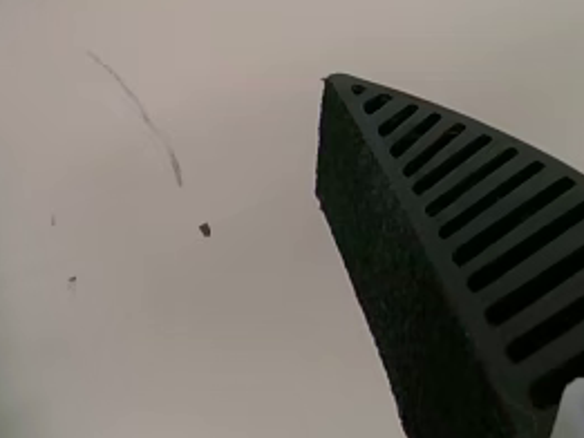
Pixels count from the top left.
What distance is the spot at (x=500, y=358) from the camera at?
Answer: 8.7 cm.
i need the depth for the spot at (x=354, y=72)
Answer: 36.9 cm.
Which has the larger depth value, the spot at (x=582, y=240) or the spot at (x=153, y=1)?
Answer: The spot at (x=153, y=1).
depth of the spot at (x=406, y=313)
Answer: 10.7 cm.
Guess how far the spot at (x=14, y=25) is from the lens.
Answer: 43.8 cm.
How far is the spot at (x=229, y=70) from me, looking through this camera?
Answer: 38.5 cm.
